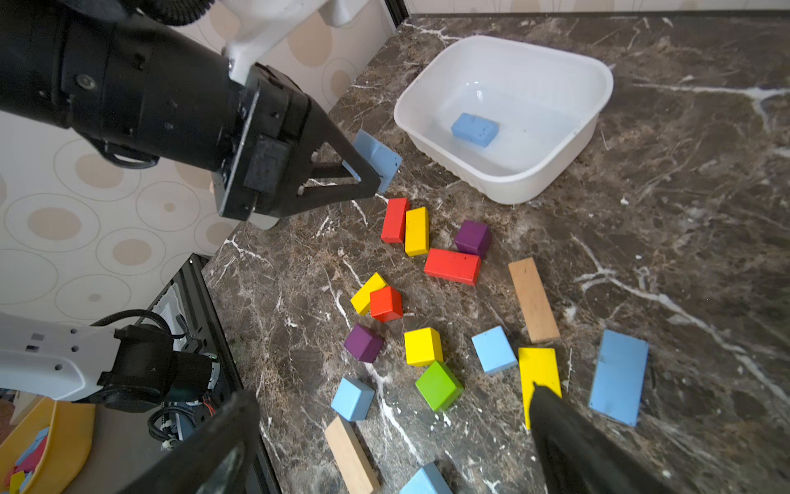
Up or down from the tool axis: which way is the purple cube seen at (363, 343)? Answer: down
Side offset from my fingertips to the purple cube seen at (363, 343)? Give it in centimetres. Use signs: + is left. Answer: 3.6
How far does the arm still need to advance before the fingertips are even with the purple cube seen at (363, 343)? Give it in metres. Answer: 0.171
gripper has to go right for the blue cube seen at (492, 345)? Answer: Yes.
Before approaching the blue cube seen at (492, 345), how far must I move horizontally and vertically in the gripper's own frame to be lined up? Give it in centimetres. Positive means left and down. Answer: (-8.9, 10.1)
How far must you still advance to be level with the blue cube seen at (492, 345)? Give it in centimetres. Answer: 12.6
